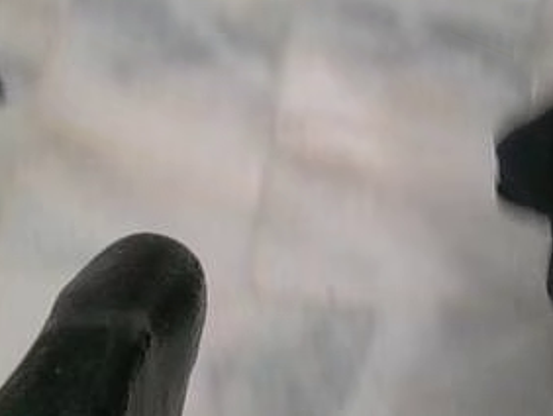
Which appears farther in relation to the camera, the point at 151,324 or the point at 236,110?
the point at 236,110

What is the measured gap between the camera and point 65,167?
83.4cm

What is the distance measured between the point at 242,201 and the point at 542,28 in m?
0.388

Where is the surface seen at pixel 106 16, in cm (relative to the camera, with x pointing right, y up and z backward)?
(-18.6, 21.0, -89.6)

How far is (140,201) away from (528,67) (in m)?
0.442

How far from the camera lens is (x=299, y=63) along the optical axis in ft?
2.844

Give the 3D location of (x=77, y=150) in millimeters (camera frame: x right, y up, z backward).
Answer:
(-206, 59, -839)

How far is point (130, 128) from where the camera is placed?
0.845 metres

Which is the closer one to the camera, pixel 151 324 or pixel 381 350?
pixel 151 324

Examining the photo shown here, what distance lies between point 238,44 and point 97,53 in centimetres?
15.3

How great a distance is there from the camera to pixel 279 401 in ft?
2.448

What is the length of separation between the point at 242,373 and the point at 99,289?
0.679 metres

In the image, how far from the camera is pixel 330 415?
0.746m

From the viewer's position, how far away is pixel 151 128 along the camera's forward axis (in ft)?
2.769

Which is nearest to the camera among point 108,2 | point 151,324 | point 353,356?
point 151,324

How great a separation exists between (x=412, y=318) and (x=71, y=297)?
70.2 centimetres

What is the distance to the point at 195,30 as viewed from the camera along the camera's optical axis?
0.885 meters

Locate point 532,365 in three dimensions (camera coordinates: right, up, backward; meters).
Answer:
(0.246, -0.152, -0.736)

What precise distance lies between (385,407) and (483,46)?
409 mm

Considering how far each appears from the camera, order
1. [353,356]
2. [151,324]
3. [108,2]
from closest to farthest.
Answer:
[151,324] → [353,356] → [108,2]

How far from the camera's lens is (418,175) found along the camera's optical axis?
81.5 centimetres

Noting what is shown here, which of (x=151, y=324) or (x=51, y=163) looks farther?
(x=51, y=163)

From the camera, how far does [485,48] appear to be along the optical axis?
866mm
